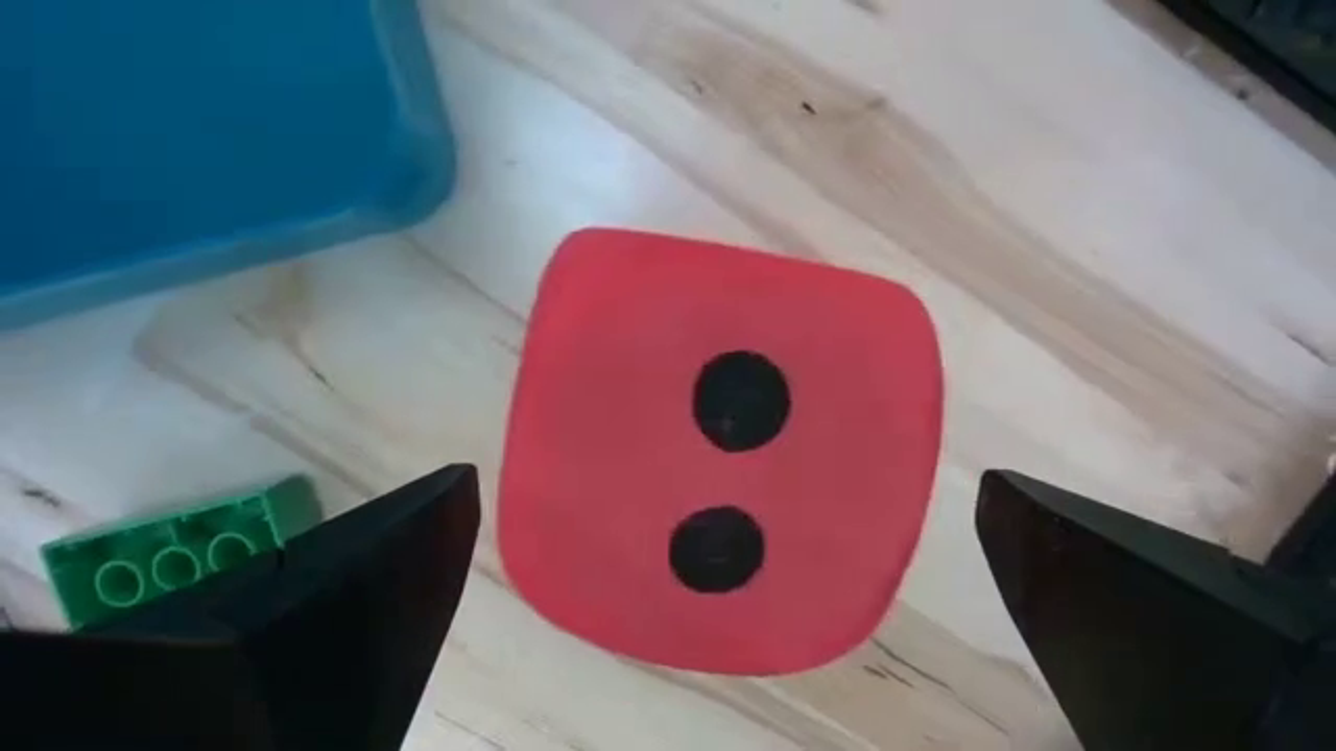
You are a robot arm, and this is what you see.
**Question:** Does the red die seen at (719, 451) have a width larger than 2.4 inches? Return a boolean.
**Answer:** true

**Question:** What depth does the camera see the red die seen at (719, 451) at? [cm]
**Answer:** 12.3 centimeters.

